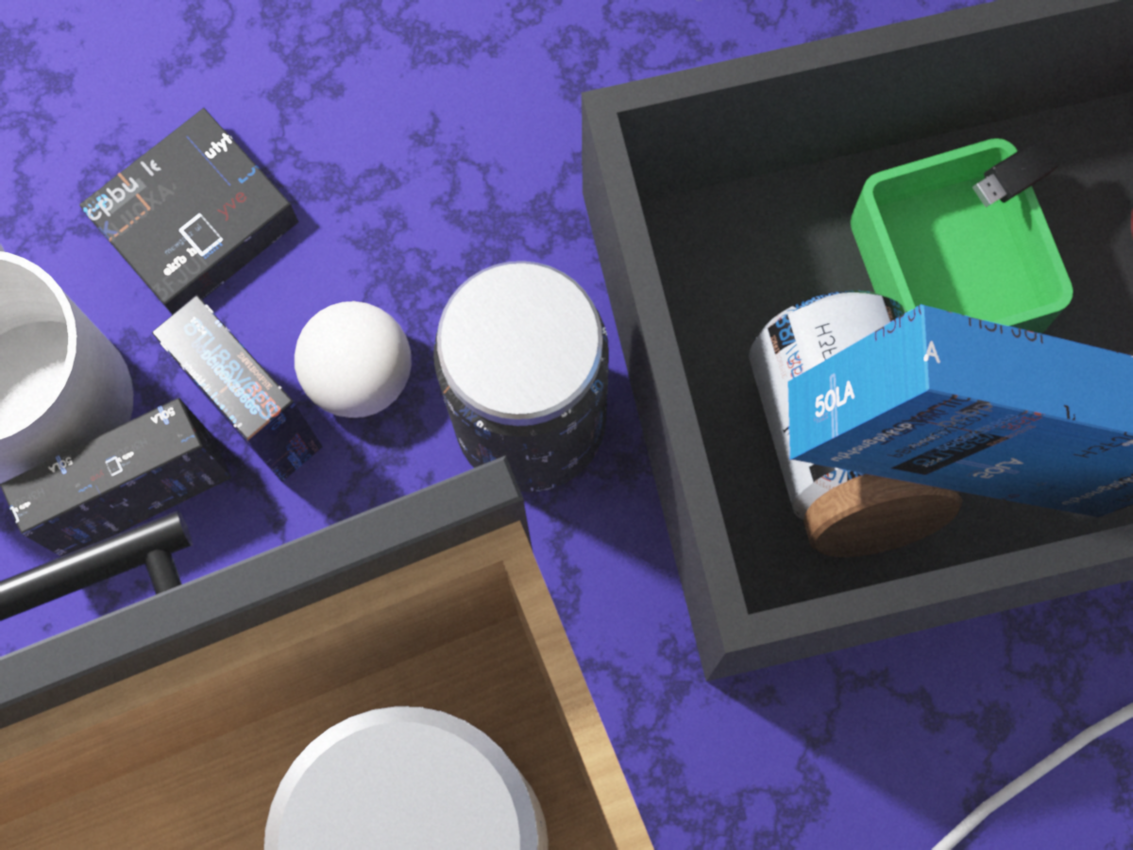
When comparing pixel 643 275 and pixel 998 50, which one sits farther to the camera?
pixel 998 50

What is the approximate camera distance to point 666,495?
808 mm

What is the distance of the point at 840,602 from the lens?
2.338 feet

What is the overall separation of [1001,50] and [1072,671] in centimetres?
29.9

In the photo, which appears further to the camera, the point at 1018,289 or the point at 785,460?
the point at 1018,289

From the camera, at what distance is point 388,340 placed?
817 millimetres

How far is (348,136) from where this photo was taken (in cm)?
89.6

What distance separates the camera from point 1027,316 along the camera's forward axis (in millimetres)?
821

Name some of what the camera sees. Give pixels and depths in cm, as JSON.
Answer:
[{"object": "plug", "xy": [1015, 174], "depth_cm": 82.5}, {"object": "box", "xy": [238, 387], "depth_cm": 77.0}]

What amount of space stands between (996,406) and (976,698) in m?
0.215

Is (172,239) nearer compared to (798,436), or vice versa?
(798,436)

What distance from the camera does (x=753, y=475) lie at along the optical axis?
0.846 metres

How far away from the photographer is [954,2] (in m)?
0.911

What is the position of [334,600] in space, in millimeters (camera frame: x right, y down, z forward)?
(-60, 45, 440)

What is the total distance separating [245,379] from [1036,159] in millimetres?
395

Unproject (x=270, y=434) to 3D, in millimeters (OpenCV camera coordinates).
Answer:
(-136, 5, 782)

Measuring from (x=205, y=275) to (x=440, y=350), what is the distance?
189 mm

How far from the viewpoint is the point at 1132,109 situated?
0.892 metres
